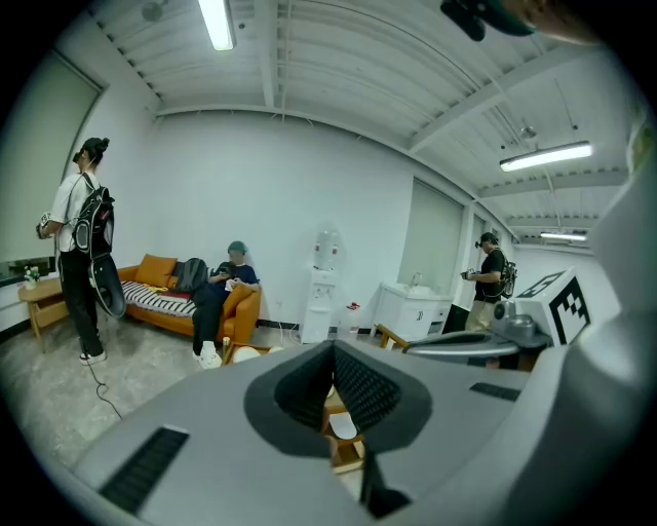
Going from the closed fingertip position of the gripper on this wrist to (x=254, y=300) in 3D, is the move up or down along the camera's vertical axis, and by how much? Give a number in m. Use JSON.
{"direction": "down", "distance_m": 0.300}

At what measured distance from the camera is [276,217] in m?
1.676

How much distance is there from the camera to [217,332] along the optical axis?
3.179ft

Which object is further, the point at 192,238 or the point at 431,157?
the point at 431,157

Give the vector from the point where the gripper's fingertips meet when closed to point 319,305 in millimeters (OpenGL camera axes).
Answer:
(-90, -396, -1488)

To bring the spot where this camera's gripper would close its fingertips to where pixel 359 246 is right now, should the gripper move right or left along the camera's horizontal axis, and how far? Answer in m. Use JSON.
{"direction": "right", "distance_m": 0.393}

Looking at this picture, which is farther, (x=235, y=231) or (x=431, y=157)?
(x=431, y=157)

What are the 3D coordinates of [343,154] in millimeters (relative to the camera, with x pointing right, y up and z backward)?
(202, 1385, -1734)

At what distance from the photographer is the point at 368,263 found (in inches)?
76.32

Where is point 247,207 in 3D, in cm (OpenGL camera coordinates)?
(-90.7, 64.1, -159.7)

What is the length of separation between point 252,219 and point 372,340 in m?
2.131

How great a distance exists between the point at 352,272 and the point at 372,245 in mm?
435

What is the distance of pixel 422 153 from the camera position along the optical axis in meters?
1.735

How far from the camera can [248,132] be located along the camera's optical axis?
1480 millimetres

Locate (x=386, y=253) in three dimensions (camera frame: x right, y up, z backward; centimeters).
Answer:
(78.2, 13.1, -197.7)

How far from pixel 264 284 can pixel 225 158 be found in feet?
5.289

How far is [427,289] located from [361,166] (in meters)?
1.969

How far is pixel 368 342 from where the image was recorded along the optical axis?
6.024 ft

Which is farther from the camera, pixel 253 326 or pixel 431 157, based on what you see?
pixel 431 157

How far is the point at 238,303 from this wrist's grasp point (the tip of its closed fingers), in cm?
132.4

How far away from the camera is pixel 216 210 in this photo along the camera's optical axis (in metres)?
1.516

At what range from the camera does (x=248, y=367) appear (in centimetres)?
6.7

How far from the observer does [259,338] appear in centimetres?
151.8

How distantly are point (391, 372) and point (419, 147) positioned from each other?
2478mm

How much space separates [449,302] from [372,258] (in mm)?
1236
